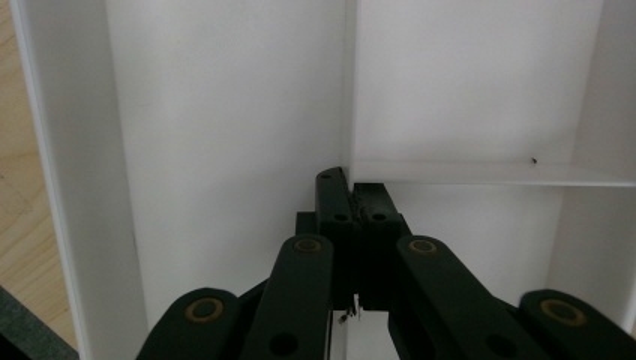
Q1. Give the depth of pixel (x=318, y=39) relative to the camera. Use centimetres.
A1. 10.4 centimeters.

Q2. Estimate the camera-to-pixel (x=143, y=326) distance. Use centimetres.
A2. 12.2 centimeters.

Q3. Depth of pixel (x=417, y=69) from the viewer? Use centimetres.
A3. 10.7 centimeters.

